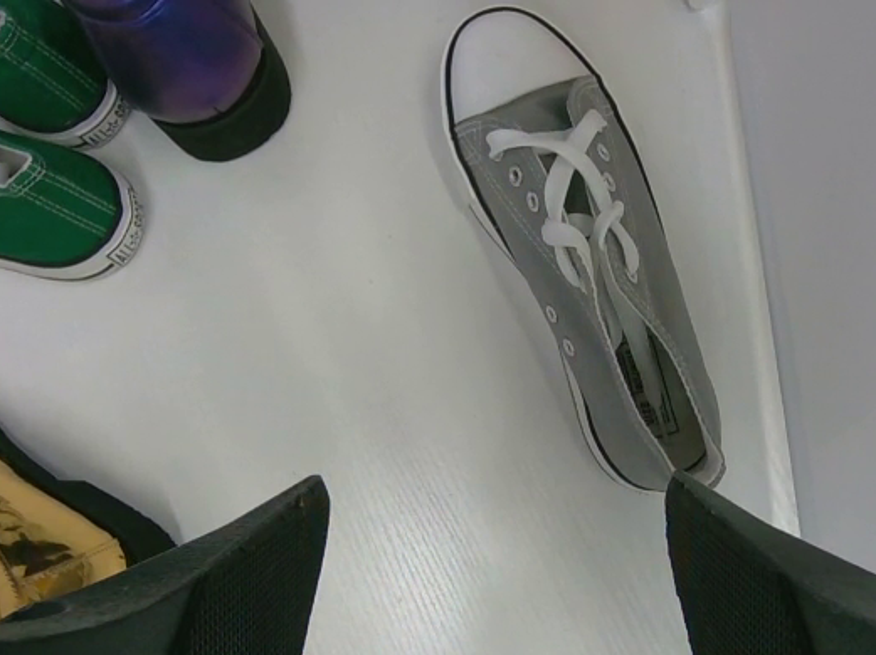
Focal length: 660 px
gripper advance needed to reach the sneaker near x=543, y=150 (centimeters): 18.4
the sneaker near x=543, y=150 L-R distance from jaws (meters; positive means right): +0.022
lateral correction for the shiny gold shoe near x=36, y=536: left
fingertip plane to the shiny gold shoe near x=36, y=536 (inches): 2.3
